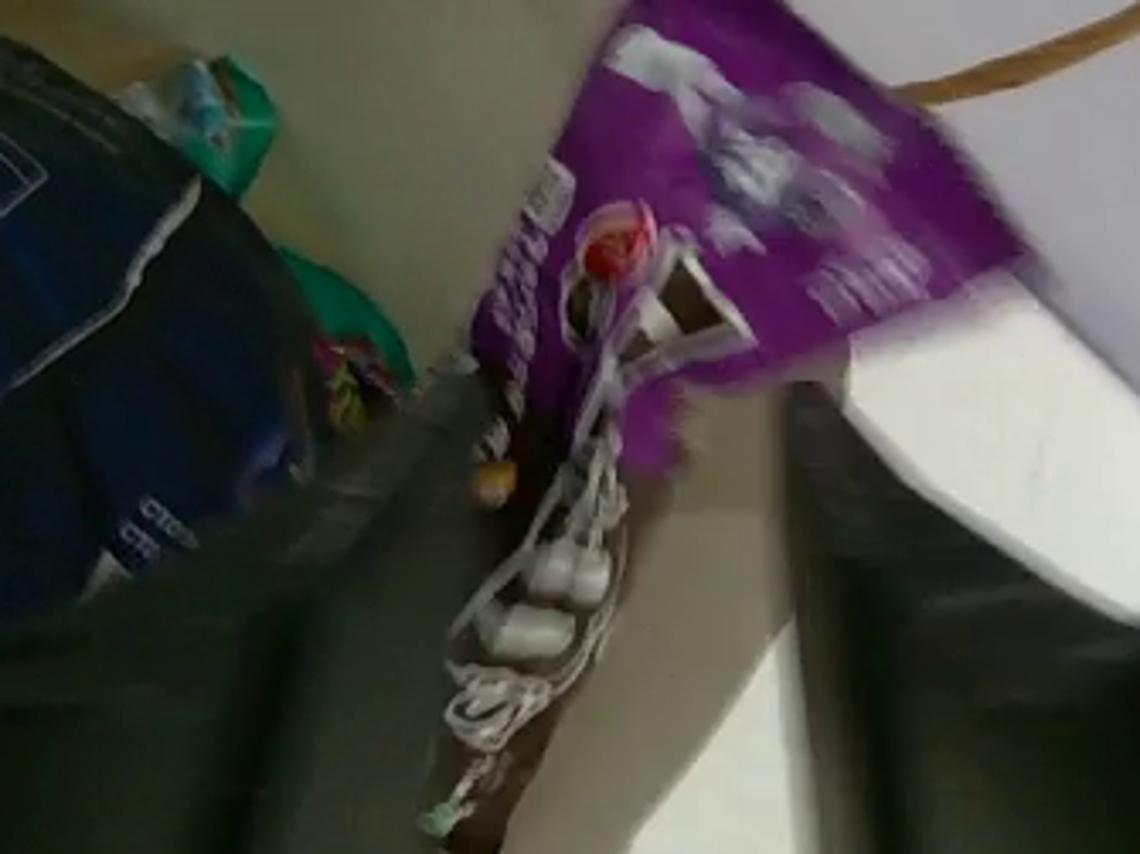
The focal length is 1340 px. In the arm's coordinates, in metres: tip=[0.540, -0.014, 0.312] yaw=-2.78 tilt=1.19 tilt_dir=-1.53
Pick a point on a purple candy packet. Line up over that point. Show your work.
Purple candy packet: at (723, 280)
Where the gripper would land: (33, 470)
Offset right in the image ≈ -0.012 m (as if seen from straight overhead; perspective puts the point's pixel right of the landing spot)
Offset up in the image ≈ 0.009 m
Image right, in the arm's axes = (cos(yaw), sin(yaw)) = (cos(-2.78), sin(-2.78)) = (-0.935, -0.354)
Image up, in the arm's axes = (-sin(yaw), cos(yaw)) = (0.354, -0.935)
Move = offset right · image right + offset up · image up = -0.012 · (-0.935, -0.354) + 0.009 · (0.354, -0.935) = (0.014, -0.004) m
Target = tip + move = (0.540, -0.014) + (0.014, -0.004) = (0.554, -0.018) m
Length of the move = √(0.014² + (-0.004)²) = 0.015 m
Lined up already (within 0.02 m)? 0.015 < 0.02, so yes
